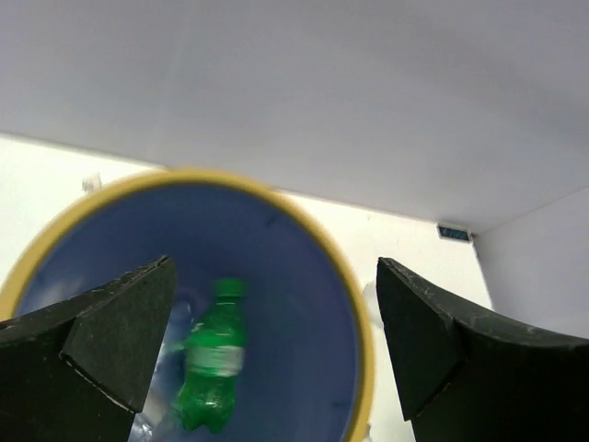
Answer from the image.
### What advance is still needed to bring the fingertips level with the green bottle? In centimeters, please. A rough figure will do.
about 3 centimetres

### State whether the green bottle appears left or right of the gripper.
left

